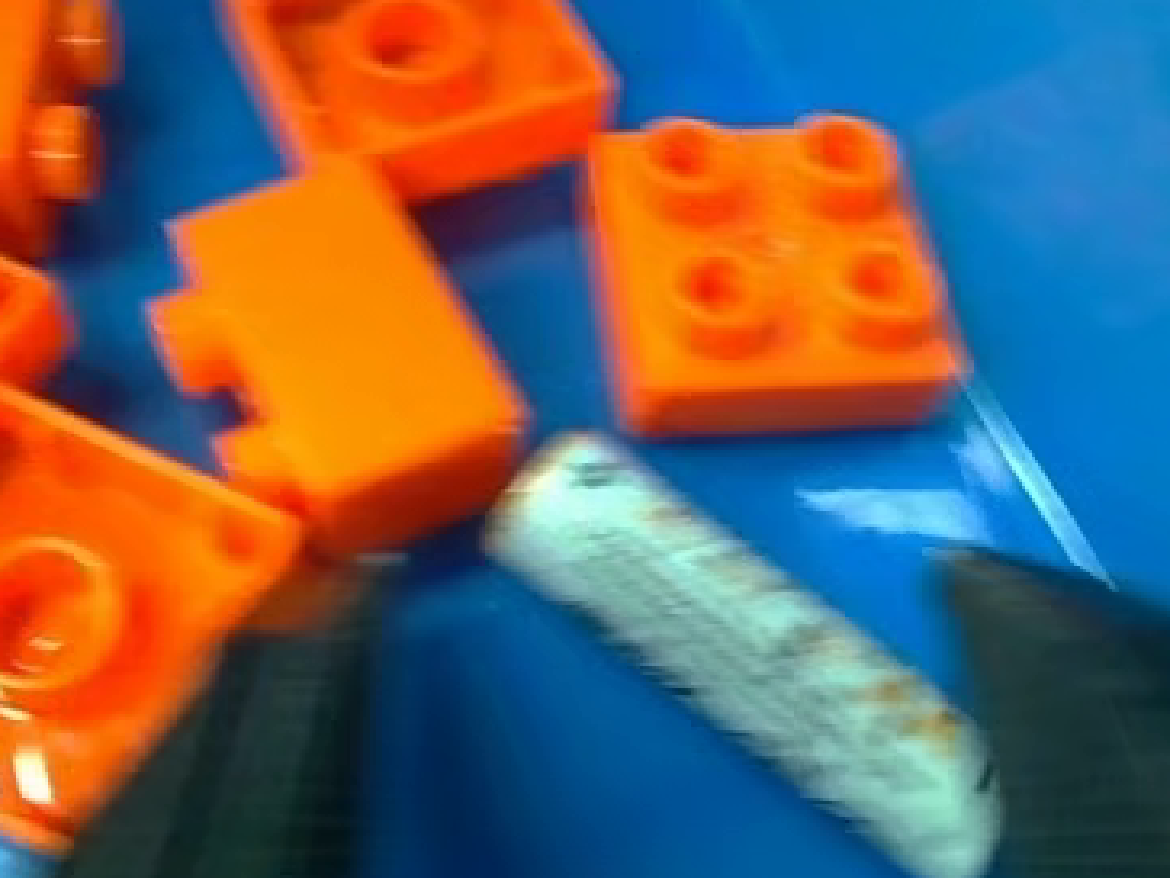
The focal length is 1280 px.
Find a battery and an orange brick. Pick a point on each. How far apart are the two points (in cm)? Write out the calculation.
Battery: pixel (589, 529), depth: about 11.0 cm
Orange brick: pixel (766, 287), depth: about 11.9 cm
Offset across the image: about 2.8 cm
Depth offset = 11.9 - 11.0 = 0.9 cm
Total distance = sqrt(offset across the image^2 + depth offset^2) = sqrt(2.8^2 + 0.9^2) = 2.9 cm
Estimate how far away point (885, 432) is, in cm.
12.8
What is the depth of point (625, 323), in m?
0.12
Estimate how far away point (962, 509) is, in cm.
12.4
